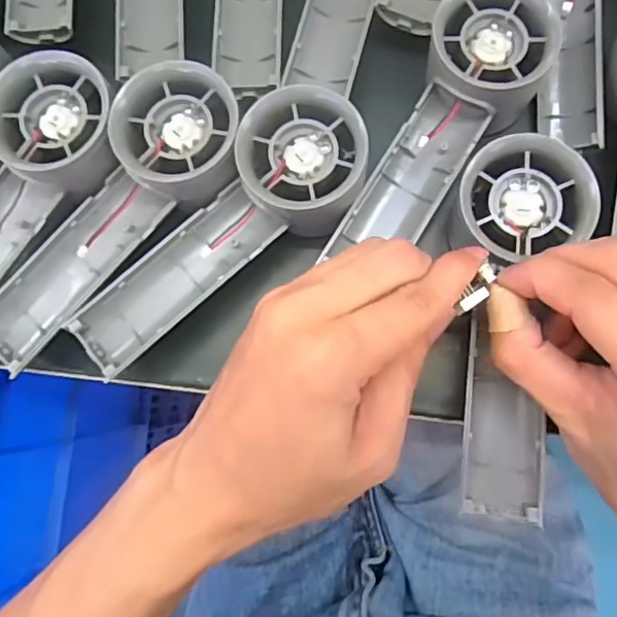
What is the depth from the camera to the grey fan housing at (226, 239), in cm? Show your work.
Edge pixels: (347, 99), (109, 379)
Physical size across the view ~ 16.9 cm
Size in the image = sqrt((347 - 109)**2 + (379 - 99)**2) = 367 px
Focal length ~ 600 px
Distance from the camera = focal length * physical size / size in the image = 600 * 16.9 / 367 = 27.6 cm
